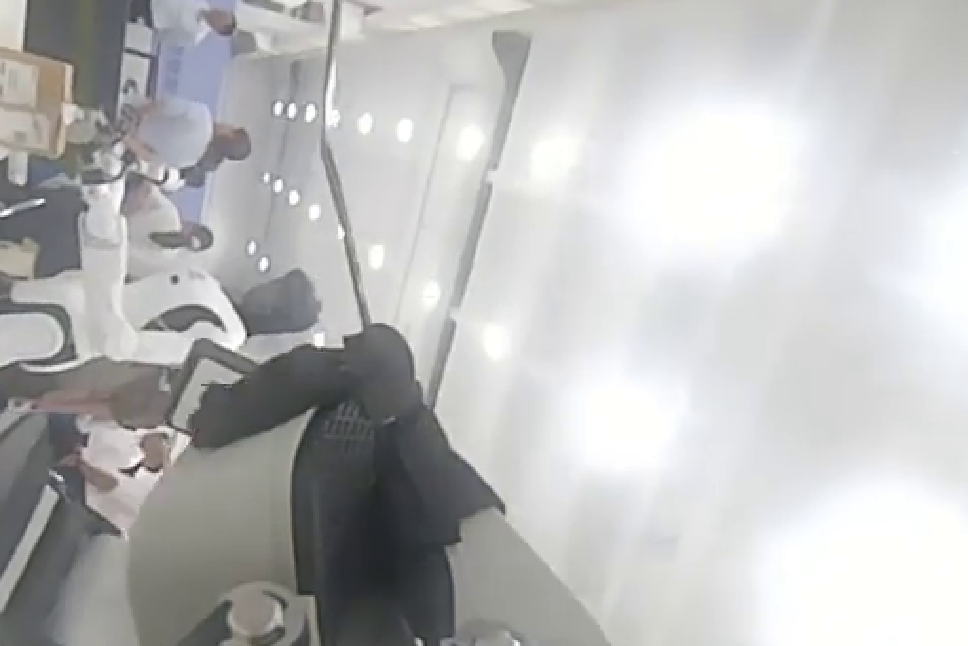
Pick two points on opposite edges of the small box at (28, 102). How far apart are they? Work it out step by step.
Real size ≈ 23.7 cm
Endpoints: (22, 151), (34, 55)
Size in pixels = sqrt((34 - 22)^2 + (151 - 55)^2) = 97 px
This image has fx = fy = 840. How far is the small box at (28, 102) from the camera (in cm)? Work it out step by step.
Depth = focal length * real size / size in pixels = 840 * 23.7 / 97 = 205.2 cm
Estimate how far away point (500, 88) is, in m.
6.596
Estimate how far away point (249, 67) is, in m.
7.067
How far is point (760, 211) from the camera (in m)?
4.927
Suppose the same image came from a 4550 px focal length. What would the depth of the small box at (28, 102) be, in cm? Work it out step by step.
Depth = focal length * real size / size in pixels = 4550 * 23.7 / 97 = 1111.7 cm
